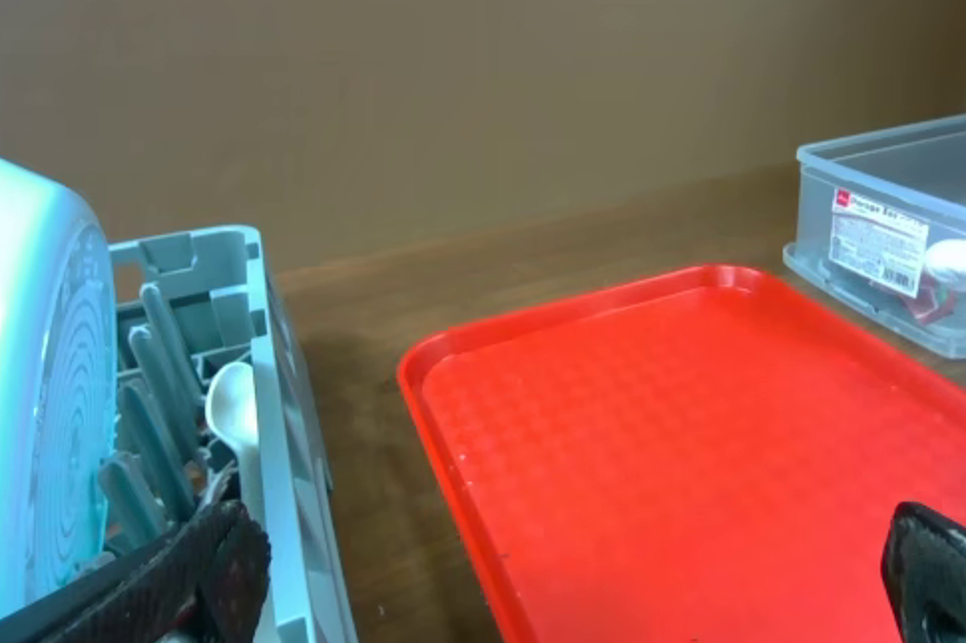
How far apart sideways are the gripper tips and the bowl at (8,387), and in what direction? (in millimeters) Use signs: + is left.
+127
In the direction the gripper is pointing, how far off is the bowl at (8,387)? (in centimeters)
5.0
